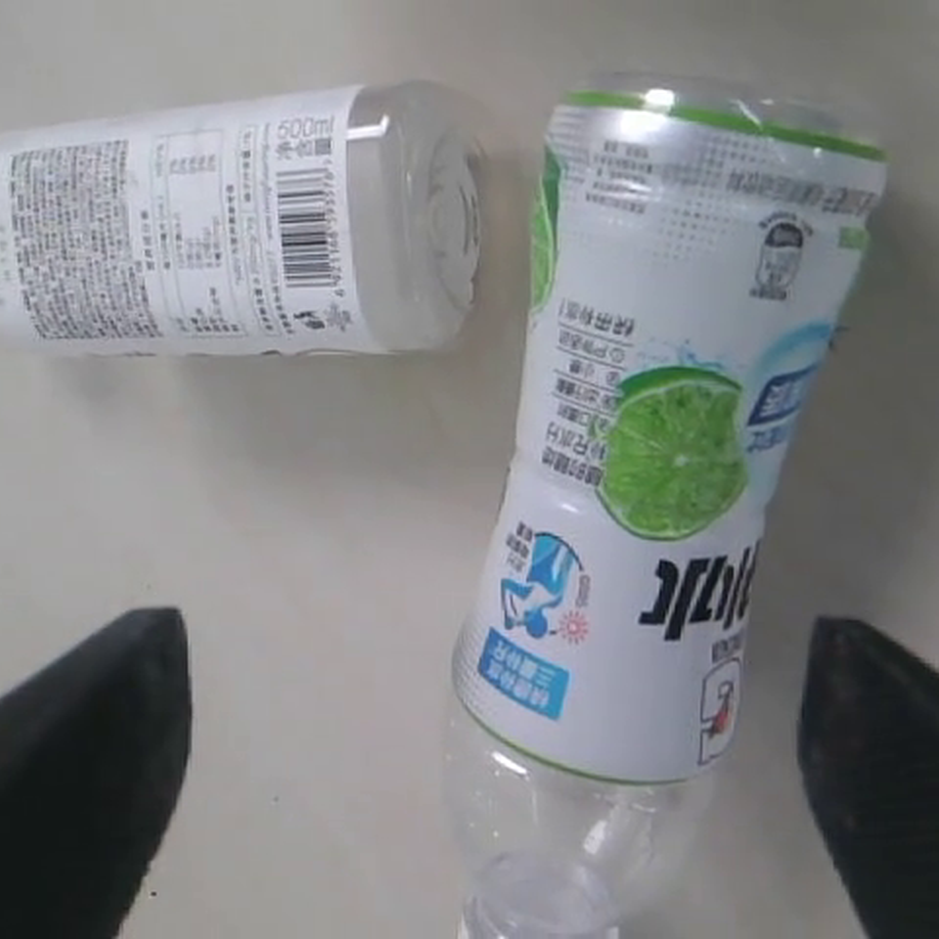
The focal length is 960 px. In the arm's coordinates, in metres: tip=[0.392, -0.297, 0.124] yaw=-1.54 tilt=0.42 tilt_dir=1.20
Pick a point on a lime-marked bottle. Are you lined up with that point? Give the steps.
Lime-marked bottle: pixel (699, 220)
Where the gripper would land: (658, 510)
Error right in the image ≈ 0.007 m
Error up in the image ≈ 0.057 m
Image right, in the arm's axes = (cos(yaw), sin(yaw)) = (cos(-1.54), sin(-1.54)) = (0.031, -1.000)
Image up, in the arm's axes = (-sin(yaw), cos(yaw)) = (1.000, 0.031)
Move = error right × image right + error up × image up = 0.007 × (0.031, -1.000) + 0.057 × (1.000, 0.031) = (0.057, -0.005) m
New position = tip + move = (0.392, -0.297) + (0.057, -0.005) = (0.449, -0.302) m
Distance to move = √(0.057² + (-0.005)²) = 0.057 m
Lined up (within 0.02 m)? 0.057 ≥ 0.02, so no
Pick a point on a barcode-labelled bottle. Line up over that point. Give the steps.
Barcode-labelled bottle: pixel (286, 223)
Where the gripper would land: (658, 510)
Error right in the image ≈ -0.084 m
Error up in the image ≈ 0.056 m
Image right, in the arm's axes = (cos(yaw), sin(yaw)) = (cos(-1.54), sin(-1.54)) = (0.031, -1.000)
Image up, in the arm's axes = (-sin(yaw), cos(yaw)) = (1.000, 0.031)
Move = error right × image right + error up × image up = -0.084 × (0.031, -1.000) + 0.056 × (1.000, 0.031) = (0.053, 0.086) m
New position = tip + move = (0.392, -0.297) + (0.053, 0.086) = (0.445, -0.211) m
Distance to move = √(0.053² + 0.086²) = 0.101 m
Lined up before moving (within 0.02 m)? 0.101 ≥ 0.02, so no
